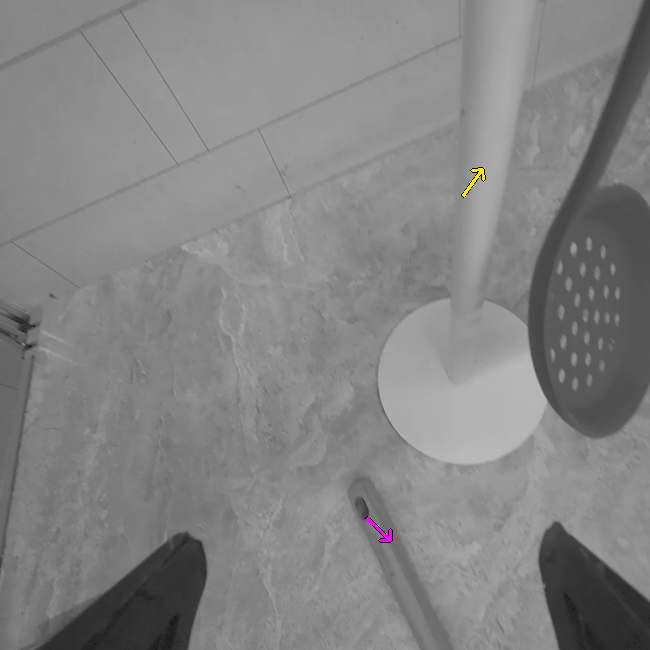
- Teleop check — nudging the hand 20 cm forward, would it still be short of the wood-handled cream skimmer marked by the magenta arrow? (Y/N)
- N
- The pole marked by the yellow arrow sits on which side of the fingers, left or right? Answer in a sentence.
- It's right for the pole marked by the yellow arrow.
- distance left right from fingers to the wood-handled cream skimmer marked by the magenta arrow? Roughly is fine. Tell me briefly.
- 1 cm to the right or so.
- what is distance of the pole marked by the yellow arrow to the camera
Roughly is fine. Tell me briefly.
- 13 cm from the camera.
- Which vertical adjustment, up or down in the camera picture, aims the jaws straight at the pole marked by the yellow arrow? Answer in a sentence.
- Shift up, then it points at the pole marked by the yellow arrow.
